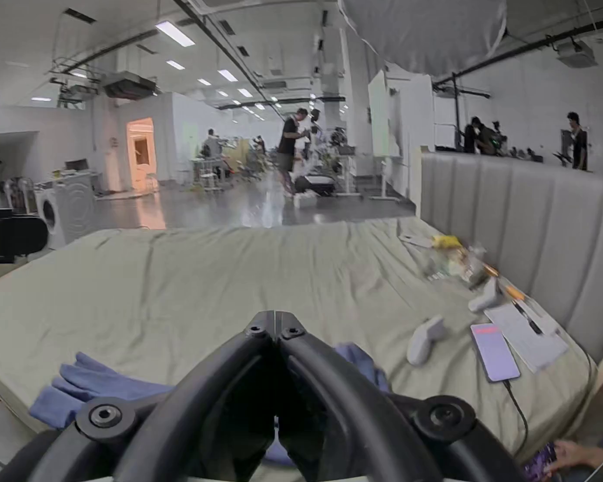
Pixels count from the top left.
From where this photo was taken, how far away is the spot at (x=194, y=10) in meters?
around 2.91 m

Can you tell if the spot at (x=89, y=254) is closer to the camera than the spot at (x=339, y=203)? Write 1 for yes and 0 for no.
1

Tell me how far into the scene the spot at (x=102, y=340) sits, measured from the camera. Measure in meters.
around 0.43 m

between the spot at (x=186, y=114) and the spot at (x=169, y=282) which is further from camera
the spot at (x=186, y=114)

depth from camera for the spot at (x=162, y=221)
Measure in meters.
around 3.43 m

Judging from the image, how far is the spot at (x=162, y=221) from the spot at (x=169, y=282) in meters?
around 3.25 m

